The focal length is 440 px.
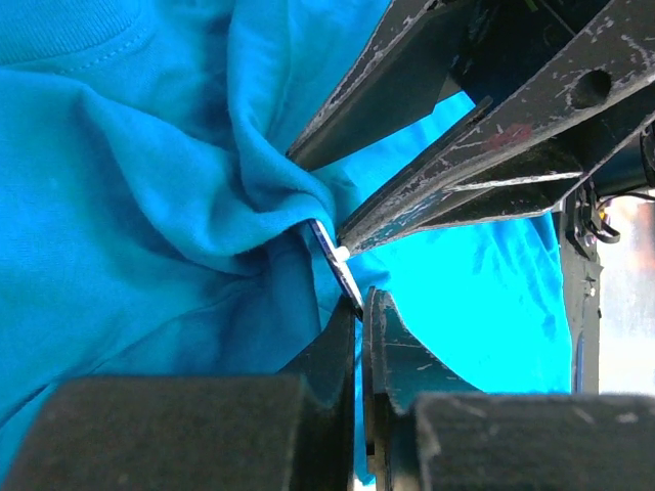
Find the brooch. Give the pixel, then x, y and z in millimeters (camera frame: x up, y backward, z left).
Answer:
[337, 268], at (-7, -132, -3)

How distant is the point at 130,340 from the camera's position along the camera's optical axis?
0.129m

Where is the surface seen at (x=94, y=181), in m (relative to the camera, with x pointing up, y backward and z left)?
(0.018, -0.128, 0.064)

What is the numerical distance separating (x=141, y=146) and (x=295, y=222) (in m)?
0.045

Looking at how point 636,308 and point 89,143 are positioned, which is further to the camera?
point 636,308

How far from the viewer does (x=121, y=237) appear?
13.2 cm

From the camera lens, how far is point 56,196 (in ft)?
0.400

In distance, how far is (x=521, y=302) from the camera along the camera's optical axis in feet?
1.033

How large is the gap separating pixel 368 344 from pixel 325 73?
0.133 m

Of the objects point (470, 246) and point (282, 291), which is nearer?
point (282, 291)

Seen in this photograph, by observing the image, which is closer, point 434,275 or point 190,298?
point 190,298

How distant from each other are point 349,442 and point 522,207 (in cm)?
12.5

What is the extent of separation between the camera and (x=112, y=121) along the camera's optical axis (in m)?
0.120

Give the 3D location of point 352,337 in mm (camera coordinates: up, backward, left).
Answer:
(-21, -104, -6)

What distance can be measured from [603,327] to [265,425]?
1.735ft

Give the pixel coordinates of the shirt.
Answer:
(132,205)

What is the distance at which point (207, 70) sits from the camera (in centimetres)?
15.5

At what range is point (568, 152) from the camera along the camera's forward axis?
0.434 ft

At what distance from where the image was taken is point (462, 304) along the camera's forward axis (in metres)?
0.259
